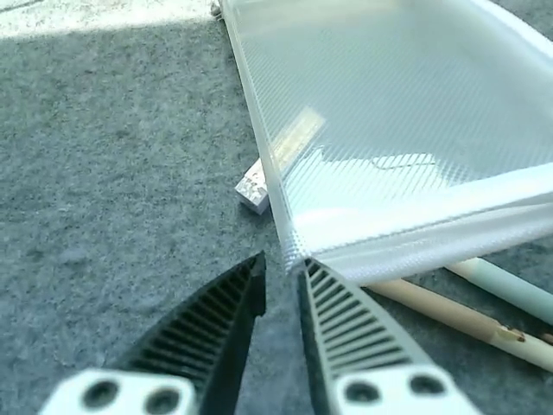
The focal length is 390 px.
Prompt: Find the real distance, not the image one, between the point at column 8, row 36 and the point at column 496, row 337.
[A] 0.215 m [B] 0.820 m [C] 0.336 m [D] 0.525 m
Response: [C]

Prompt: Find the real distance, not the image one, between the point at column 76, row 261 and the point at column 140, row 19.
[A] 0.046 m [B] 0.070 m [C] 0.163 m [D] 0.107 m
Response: [C]

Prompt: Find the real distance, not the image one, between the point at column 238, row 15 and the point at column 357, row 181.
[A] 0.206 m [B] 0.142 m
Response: [B]

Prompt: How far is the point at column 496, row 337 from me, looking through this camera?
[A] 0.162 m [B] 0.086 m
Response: [A]

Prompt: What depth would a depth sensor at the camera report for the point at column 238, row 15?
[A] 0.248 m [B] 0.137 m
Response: [A]

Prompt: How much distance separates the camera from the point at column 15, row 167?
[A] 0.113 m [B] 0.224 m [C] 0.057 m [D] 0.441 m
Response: [B]

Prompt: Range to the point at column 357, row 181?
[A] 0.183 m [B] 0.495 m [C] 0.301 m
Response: [A]

